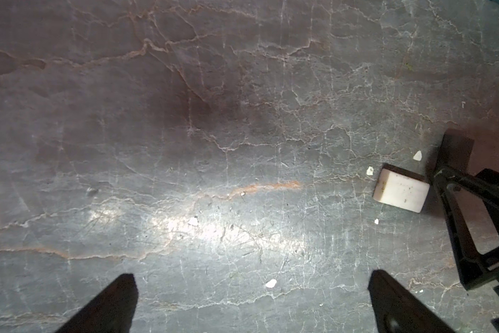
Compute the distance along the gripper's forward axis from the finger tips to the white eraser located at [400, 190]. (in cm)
About 9.5 cm.

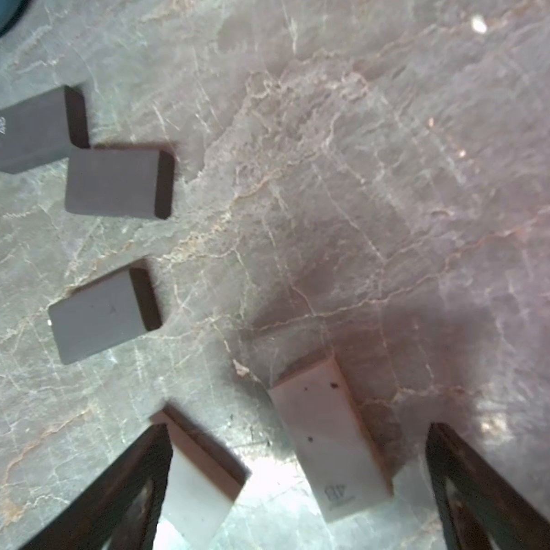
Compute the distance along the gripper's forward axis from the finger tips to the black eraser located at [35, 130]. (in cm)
About 8.2 cm.

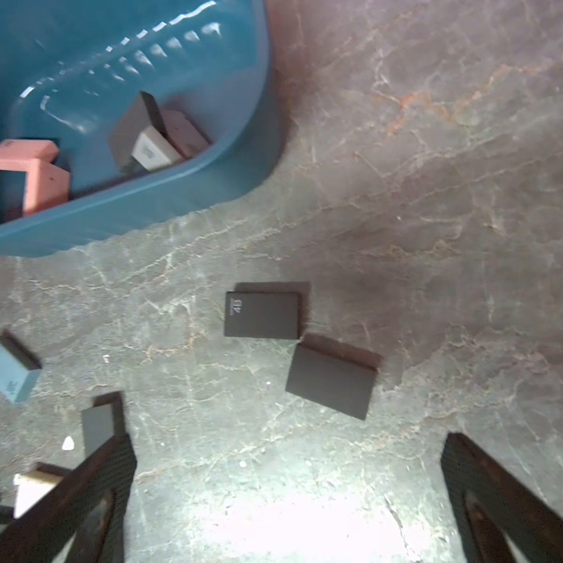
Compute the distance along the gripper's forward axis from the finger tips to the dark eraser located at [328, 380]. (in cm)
About 6.5 cm.

